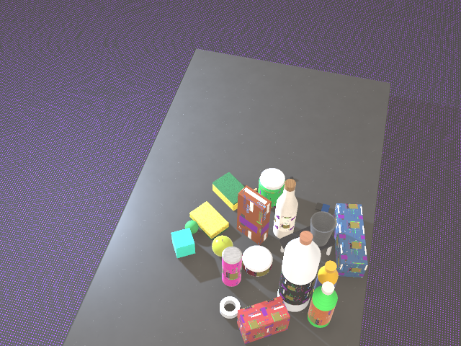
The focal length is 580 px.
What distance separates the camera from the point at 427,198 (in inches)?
100.38

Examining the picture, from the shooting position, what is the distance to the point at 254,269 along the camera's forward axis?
158.1 centimetres

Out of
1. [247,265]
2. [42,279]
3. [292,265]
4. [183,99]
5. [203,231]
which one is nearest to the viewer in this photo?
[292,265]

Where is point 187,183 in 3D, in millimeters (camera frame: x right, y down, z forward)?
(-135, 33, 1806)

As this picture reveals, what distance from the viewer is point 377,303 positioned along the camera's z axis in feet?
7.340

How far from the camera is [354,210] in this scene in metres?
1.659

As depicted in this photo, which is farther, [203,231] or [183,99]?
[183,99]

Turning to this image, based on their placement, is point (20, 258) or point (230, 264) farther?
point (20, 258)

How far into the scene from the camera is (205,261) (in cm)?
163.5

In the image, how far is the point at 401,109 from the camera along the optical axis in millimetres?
2890

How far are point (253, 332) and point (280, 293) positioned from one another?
131 mm

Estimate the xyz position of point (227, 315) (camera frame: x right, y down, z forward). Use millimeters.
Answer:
(-9, 375, 1515)

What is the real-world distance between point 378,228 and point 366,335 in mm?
488

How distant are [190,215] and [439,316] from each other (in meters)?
1.128

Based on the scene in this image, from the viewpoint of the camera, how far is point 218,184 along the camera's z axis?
1.758 m

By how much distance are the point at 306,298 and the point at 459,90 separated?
1933 mm

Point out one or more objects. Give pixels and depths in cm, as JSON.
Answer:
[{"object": "block", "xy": [183, 243], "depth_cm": 160.9}]

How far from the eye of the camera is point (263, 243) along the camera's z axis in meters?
1.674
